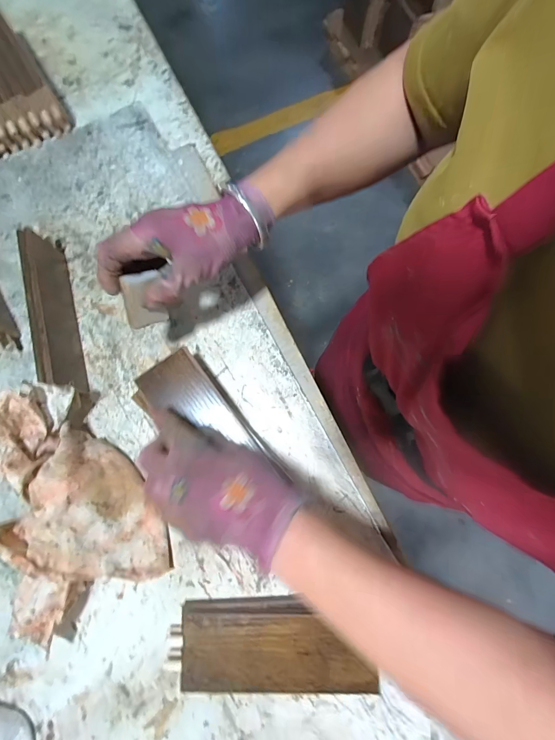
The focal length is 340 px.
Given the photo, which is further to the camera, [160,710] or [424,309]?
[160,710]

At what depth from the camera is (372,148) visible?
305mm

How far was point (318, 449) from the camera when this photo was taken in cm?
38.5

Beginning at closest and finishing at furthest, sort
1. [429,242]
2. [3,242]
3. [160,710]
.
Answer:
1. [429,242]
2. [160,710]
3. [3,242]

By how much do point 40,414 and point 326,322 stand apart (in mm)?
1167

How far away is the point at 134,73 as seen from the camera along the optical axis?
52.4 centimetres

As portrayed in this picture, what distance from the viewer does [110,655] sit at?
0.342 m

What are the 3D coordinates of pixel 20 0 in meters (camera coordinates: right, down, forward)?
(-0.435, -0.625, 0.570)

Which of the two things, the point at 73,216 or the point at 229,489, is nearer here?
the point at 229,489

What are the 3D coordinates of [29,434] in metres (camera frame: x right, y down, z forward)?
(-0.242, 0.062, 0.328)

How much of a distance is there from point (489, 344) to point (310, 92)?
2096 mm

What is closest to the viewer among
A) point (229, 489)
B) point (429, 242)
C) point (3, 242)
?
point (429, 242)

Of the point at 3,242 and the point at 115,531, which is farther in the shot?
the point at 3,242

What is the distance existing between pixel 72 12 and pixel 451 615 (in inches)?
36.56

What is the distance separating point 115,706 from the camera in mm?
333

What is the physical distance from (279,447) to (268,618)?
0.534 feet

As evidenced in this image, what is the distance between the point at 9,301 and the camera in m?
0.423

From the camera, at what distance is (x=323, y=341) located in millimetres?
1327

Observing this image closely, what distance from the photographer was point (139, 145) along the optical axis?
0.474 metres

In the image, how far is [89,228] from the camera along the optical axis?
0.445 m

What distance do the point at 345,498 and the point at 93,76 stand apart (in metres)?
0.720

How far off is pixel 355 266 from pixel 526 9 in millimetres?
1347

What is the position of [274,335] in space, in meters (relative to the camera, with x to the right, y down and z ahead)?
(-0.004, -0.042, 0.414)
